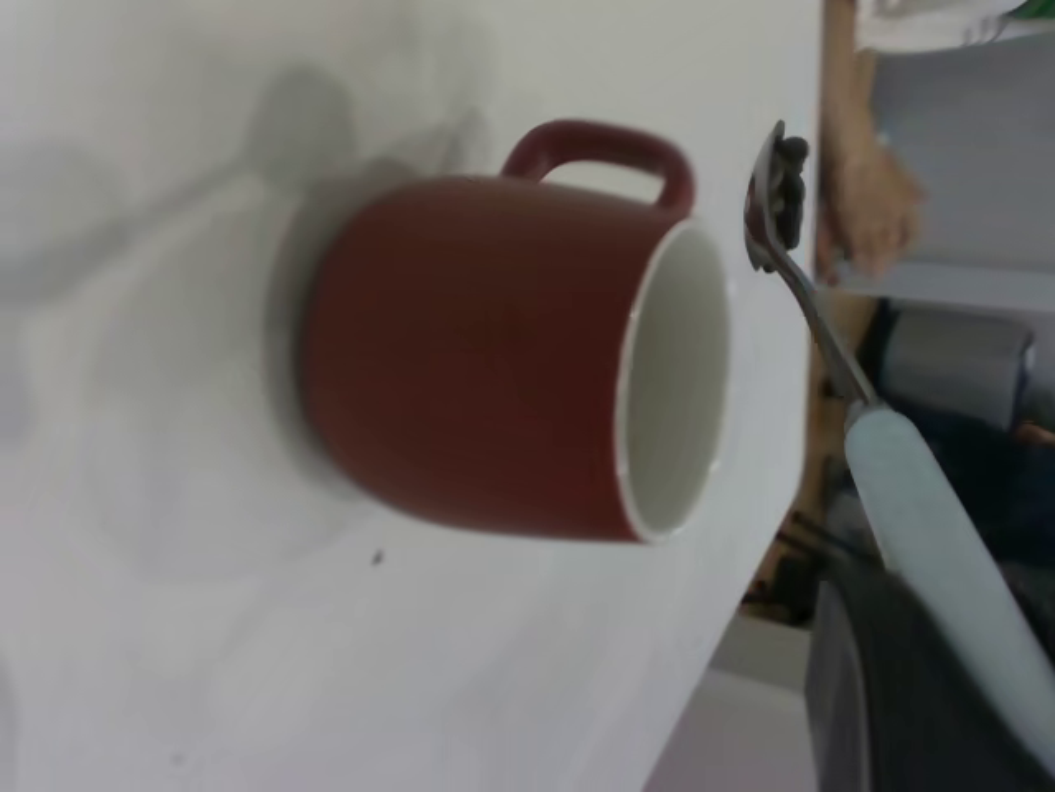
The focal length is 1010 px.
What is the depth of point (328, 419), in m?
0.247
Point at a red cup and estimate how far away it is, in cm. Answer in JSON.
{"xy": [515, 342], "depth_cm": 21.8}
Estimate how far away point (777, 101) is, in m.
0.601
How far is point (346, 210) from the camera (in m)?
0.266
